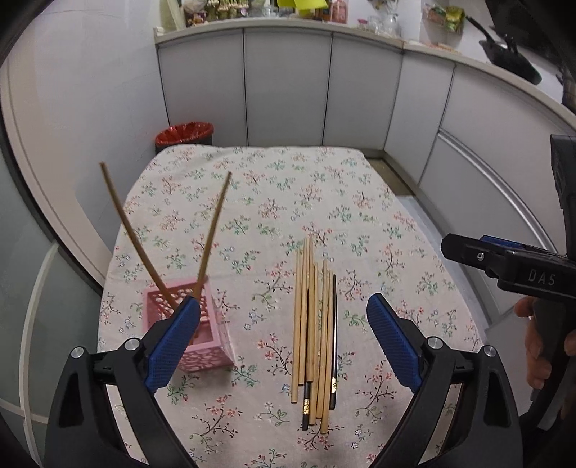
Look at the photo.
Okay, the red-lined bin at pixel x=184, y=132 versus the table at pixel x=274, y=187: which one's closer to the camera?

The table is nearer.

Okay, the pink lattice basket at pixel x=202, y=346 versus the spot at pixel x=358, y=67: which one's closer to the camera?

The pink lattice basket at pixel x=202, y=346 is nearer.

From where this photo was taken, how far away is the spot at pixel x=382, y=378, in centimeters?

It's about 21.9 centimeters away.

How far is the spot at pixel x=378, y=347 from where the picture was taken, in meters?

The spot at pixel x=378, y=347 sits about 0.249 meters away.

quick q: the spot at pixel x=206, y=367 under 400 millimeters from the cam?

yes

